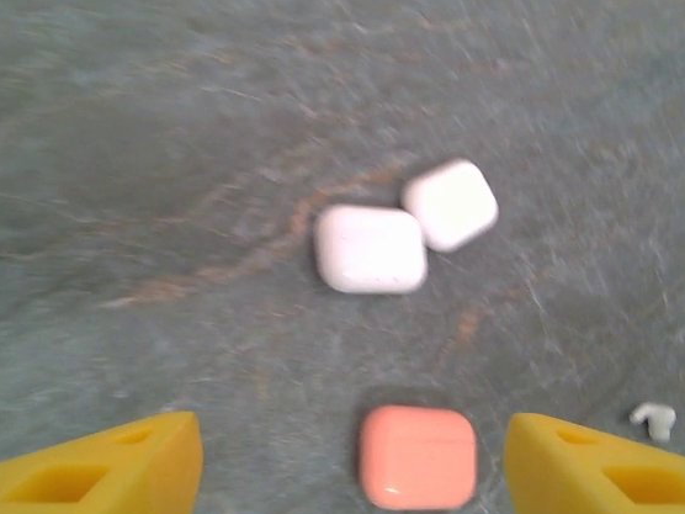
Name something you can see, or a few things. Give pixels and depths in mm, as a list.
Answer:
- salmon case [417,456]: 218 mm

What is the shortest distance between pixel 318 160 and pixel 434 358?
0.408 feet

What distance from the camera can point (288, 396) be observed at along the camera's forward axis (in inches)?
8.73

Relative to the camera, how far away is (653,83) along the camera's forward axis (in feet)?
1.503

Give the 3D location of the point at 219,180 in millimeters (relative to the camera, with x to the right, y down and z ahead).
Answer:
(-60, -38, 239)

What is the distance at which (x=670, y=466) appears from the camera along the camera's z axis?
67mm

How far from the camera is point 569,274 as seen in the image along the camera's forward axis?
32.7 cm

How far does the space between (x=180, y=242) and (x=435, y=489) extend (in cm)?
16.1

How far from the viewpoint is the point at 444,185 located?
0.273 m

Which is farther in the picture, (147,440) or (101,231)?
(101,231)

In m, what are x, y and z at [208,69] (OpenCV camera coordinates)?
(-0.070, -0.098, 0.254)

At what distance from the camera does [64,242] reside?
0.201m

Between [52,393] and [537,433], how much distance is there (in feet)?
0.584

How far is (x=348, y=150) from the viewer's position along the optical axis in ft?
0.910

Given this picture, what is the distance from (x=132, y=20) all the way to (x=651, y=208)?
39.8 cm

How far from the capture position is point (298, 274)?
0.242 meters

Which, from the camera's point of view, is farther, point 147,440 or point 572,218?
point 572,218

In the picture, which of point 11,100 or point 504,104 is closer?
point 11,100
